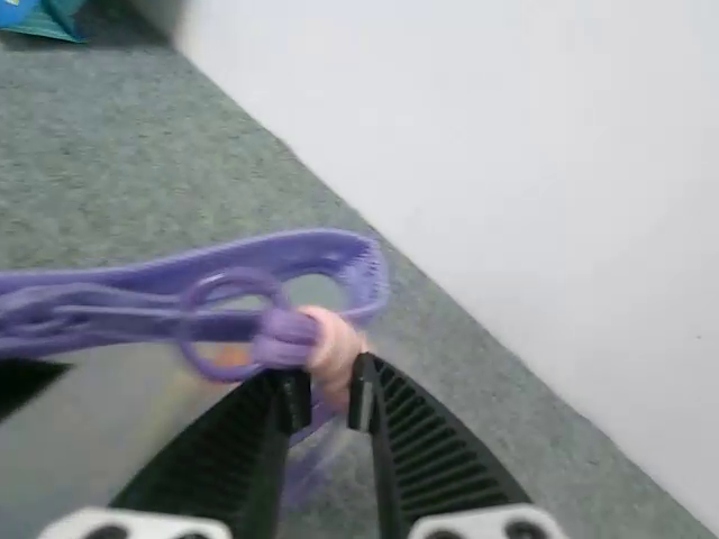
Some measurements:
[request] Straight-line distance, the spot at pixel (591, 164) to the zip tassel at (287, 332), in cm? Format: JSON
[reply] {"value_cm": 33.3}
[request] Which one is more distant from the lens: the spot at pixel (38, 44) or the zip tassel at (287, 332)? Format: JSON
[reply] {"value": "spot at pixel (38, 44)"}
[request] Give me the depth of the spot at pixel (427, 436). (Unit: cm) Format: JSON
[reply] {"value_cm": 9.7}
